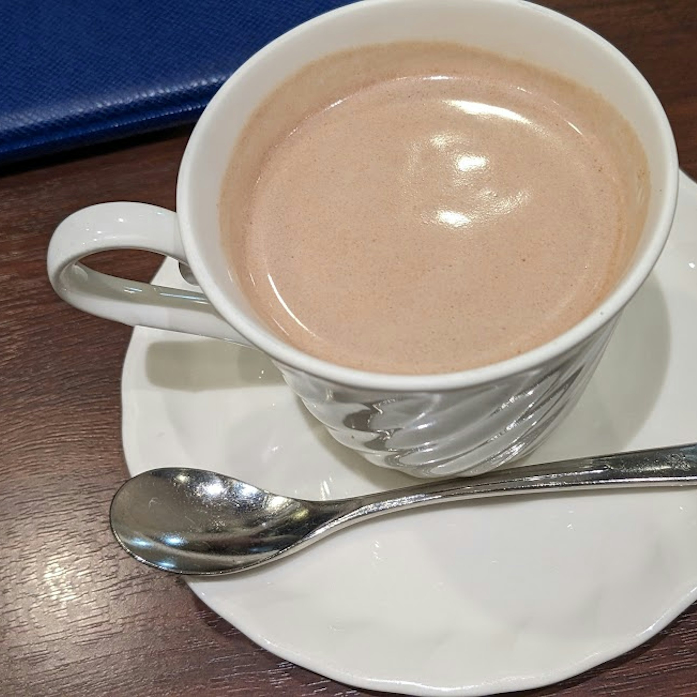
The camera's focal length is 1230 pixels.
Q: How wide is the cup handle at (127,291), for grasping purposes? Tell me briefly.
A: 24mm or so.
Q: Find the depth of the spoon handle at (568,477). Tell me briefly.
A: Close to 248mm.
